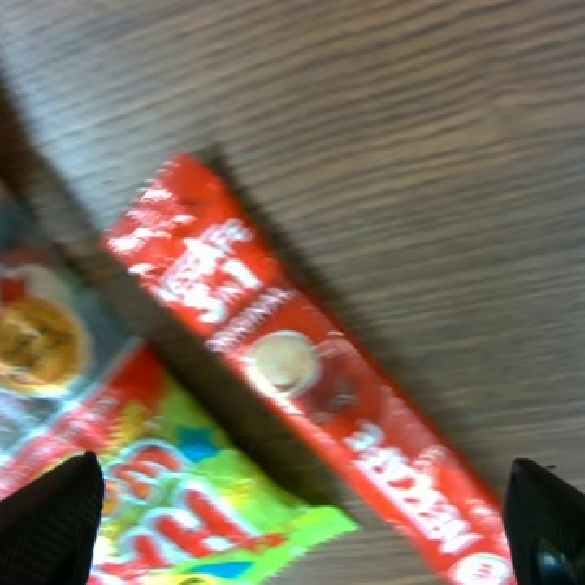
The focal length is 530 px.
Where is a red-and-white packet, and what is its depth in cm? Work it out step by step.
Position in the image: (186, 242)
Endpoints: (287, 421), (364, 351)
Apparent span = √((364 − 287)² + (421 − 351)²) = 104 px
Real span ≈ 2.8 cm
Depth = focal length × real span / apparent span = 530 × 2.8 / 104 = 14.3 cm
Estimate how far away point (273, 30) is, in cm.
11.6
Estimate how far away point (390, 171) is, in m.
0.123
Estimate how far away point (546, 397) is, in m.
0.138
